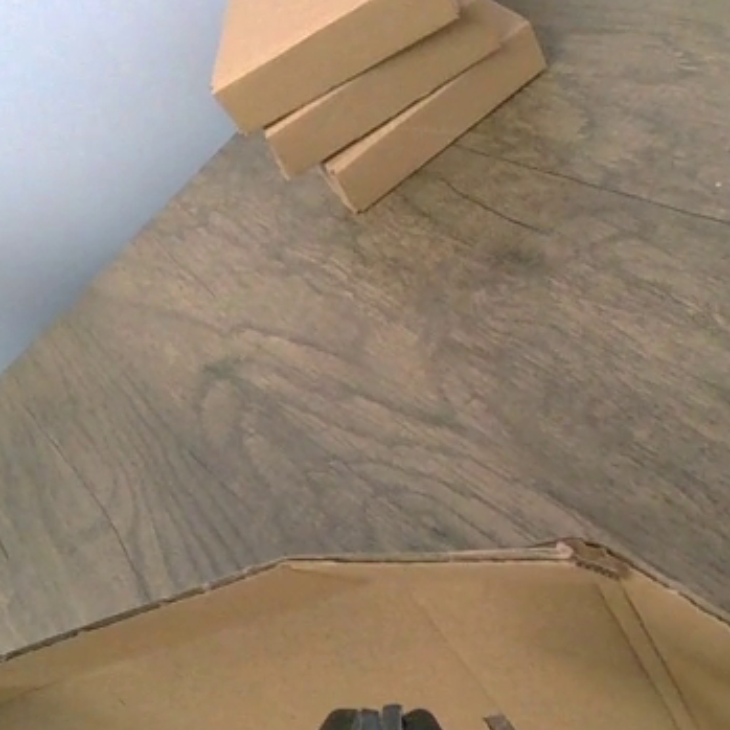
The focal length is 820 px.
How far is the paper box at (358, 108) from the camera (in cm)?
42.7
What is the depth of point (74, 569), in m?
0.439
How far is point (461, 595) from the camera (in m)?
0.130
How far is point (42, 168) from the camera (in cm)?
62.4
